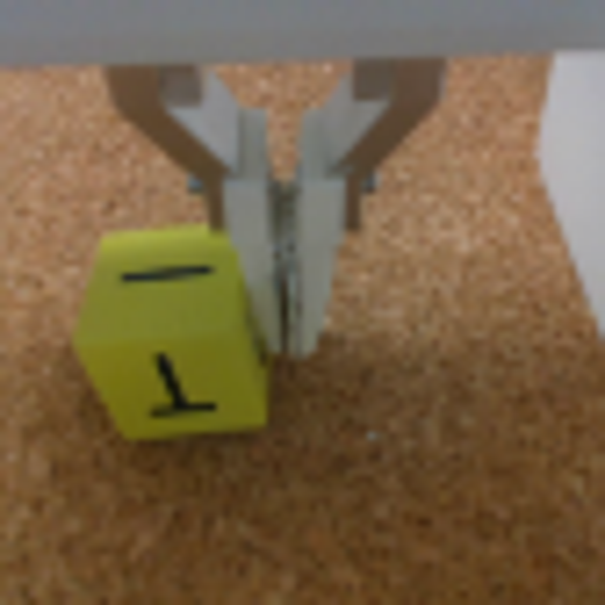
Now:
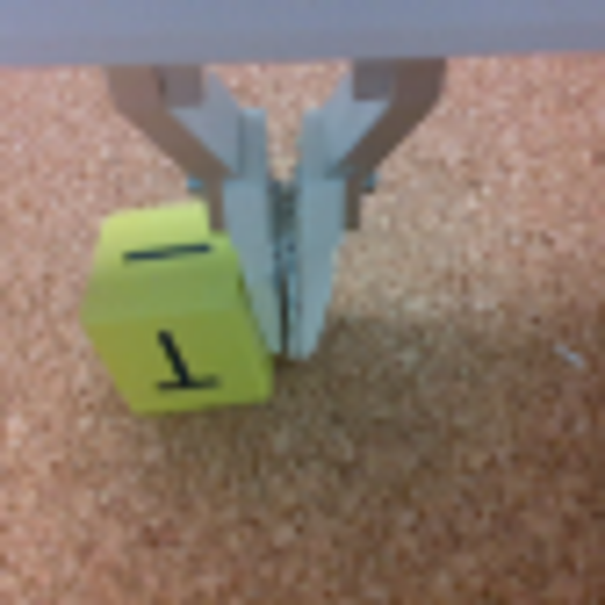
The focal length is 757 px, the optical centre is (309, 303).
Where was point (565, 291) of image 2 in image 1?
[38, 331]
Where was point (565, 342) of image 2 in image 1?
[22, 378]
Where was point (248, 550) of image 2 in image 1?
out of view
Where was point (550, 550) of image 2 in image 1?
out of view
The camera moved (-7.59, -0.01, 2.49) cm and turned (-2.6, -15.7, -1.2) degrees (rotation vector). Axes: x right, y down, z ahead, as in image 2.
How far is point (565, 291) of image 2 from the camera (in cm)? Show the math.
Match in image 1: (38, 331)
Lens distortion: small
Without the rotation = (38, 331) rotated by (2.6, 15.7, 1.2) degrees = (256, 293)
Parallax in x = 256 − 565 = -309 px
Pixels from centre = 256 − 309 = -53 px
Depth = (focal length × move right − pixels from centre × move ahead) ÷ parallax = (757 × (-7.59) − (-53) × 2.49) ÷ (-309) = (-5745.63 − (-131.97)) ÷ (-309) = -5613.66 ÷ (-309) = 18.2 cm
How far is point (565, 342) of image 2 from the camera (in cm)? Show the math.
Match in image 1: (22, 378)
Lens distortion: small
Without the rotation = (22, 378) rotated by (2.6, 15.7, 1.2) degrees = (241, 336)
Parallax in x = 241 − 565 = -324 px
Pixels from centre = 241 − 309 = -68 px
Depth = (focal length × move right − pixels from centre × move ahead) ÷ parallax = (757 × (-7.59) − (-68) × 2.49) ÷ (-324) = (-5745.63 − (-169.32)) ÷ (-324) = -5576.31 ÷ (-324) = 17.2 cm
